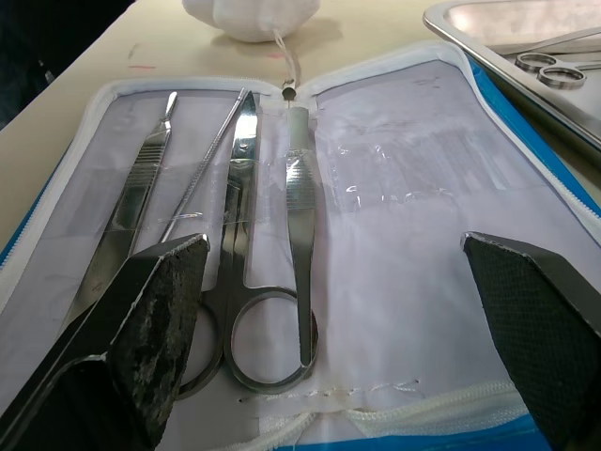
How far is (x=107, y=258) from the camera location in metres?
0.106

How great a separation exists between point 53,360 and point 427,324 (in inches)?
3.06

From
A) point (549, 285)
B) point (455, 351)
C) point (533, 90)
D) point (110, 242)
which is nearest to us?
point (549, 285)

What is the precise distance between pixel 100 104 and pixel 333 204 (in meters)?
0.116

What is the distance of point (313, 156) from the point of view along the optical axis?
135 millimetres

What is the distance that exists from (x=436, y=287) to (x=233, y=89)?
126mm

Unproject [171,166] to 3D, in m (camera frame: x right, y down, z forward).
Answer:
(-0.047, -0.020, 0.135)

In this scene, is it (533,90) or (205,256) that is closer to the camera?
(205,256)

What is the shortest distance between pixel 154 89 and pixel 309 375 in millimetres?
146

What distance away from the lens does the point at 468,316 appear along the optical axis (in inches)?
3.58

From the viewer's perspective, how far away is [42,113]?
6.68 inches

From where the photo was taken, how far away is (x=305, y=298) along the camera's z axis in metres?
0.096

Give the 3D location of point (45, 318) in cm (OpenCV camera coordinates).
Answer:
(-6.4, 2.5, 9.2)

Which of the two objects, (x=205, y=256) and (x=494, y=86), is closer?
(x=205, y=256)

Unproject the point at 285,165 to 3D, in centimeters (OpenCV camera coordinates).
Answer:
(-0.5, -2.0, 13.2)

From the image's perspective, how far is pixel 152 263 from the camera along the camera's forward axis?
7.1 centimetres

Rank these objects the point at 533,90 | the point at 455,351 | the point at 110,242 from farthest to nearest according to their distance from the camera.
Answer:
the point at 533,90 → the point at 110,242 → the point at 455,351

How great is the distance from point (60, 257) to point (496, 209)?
0.129 m

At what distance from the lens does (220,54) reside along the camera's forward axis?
0.226 meters

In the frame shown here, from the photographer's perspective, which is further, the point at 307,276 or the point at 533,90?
the point at 533,90

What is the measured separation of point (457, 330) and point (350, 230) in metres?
0.040

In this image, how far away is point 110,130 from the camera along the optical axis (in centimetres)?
15.1

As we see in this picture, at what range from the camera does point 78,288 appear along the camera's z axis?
0.323 ft
